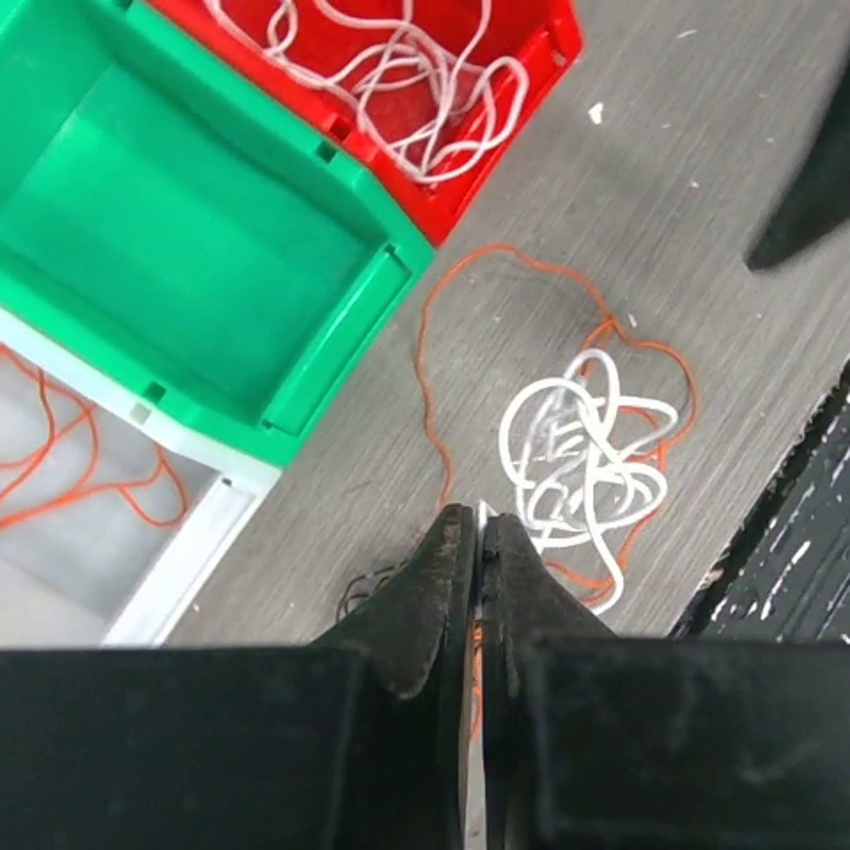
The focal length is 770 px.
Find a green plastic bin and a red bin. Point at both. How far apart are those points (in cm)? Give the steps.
Green plastic bin: at (87, 167), depth ≈ 34.7 cm
Red bin: at (532, 34), depth ≈ 33.7 cm
Offset in the image plane ≈ 20.9 cm
Depth offset = 34.7 − 33.7 = 1.0 cm
Straight-line distance = √(offset in the image plane² + depth offset²) = √(20.9² + 1.0²) = 20.9 cm
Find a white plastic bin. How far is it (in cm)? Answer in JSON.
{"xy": [82, 579], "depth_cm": 35.9}
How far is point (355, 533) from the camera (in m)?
0.382
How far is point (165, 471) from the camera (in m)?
0.360
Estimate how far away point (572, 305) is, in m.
0.393
